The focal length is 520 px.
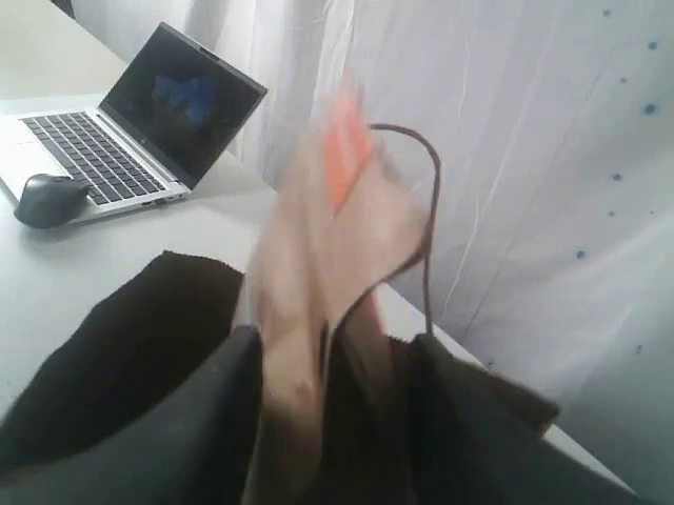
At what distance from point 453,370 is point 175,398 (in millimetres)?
49

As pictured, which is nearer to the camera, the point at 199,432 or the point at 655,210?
the point at 199,432

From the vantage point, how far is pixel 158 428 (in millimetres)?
74

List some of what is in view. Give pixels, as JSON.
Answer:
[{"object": "thin dark cable", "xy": [433, 221]}]

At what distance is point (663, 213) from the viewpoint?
0.52 metres

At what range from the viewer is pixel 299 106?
940mm

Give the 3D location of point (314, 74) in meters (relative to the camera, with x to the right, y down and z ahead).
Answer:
(-0.036, -0.264, 0.885)

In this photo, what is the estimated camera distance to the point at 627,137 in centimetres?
53.3

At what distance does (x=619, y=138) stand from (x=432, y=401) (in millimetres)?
538

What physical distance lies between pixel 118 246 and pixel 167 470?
0.68m

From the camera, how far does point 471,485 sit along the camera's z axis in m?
0.07

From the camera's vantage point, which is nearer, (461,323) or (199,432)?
(199,432)

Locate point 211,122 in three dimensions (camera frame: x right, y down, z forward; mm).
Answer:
(-198, -170, 826)

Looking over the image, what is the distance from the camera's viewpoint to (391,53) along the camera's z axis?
742mm

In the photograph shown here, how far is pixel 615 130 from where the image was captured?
53.9cm

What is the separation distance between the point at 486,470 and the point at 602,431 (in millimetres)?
678

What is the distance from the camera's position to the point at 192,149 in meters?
0.84
